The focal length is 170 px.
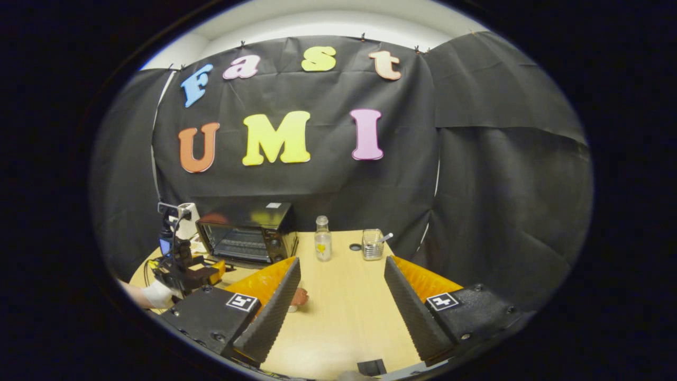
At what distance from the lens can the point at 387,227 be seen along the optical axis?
0.912 metres

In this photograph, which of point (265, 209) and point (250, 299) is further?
point (265, 209)

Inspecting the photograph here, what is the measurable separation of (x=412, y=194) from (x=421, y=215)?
16.7cm

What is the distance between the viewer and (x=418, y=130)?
0.790 metres

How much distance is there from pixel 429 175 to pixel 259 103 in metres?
1.021

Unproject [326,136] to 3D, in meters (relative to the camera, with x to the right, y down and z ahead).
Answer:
(-0.058, -0.322, 0.771)

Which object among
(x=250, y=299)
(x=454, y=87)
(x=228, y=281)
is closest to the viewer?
(x=250, y=299)

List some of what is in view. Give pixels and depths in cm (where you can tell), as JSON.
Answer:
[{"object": "wooden table", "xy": [344, 317], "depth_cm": 31.2}, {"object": "oven", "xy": [248, 233]}]

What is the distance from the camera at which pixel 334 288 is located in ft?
1.399

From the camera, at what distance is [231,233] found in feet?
1.994

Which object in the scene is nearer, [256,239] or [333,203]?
[256,239]

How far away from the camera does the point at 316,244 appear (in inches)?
21.49

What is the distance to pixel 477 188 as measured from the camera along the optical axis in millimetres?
566

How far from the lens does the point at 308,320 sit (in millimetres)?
297

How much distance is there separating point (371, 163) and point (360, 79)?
0.536 meters

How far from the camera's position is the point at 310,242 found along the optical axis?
693 mm

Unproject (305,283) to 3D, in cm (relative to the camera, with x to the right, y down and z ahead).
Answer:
(-9.9, 30.4, 44.4)

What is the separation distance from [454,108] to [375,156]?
21.51 inches
